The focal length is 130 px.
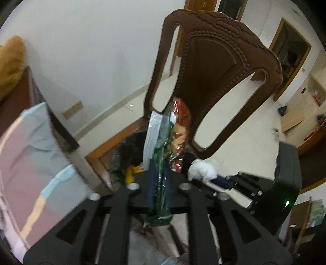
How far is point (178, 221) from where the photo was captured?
31.53 inches

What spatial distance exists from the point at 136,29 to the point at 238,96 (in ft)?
6.046

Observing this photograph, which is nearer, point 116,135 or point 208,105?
point 208,105

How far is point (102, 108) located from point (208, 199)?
116.4 cm

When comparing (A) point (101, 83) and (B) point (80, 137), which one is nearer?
(A) point (101, 83)

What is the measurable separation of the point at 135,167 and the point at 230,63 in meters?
0.443

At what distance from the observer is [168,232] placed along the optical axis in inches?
28.47

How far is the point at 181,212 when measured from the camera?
69mm

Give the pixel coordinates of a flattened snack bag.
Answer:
(173, 139)

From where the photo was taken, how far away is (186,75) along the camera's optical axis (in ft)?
1.374

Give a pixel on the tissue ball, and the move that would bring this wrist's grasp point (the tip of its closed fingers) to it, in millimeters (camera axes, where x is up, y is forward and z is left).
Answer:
(201, 170), offset (-24, 41, -66)

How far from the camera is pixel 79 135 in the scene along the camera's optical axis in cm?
99.8

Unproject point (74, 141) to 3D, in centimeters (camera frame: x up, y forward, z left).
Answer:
(-8.7, 88.4, 70.5)

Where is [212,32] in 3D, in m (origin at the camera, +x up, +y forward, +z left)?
(0.308, 0.270, -0.168)

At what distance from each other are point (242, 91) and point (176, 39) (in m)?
1.553

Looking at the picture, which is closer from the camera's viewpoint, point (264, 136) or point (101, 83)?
point (101, 83)

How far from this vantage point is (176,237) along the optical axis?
643mm

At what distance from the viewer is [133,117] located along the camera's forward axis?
1.256 meters

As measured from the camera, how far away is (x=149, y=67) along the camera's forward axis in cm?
118.6
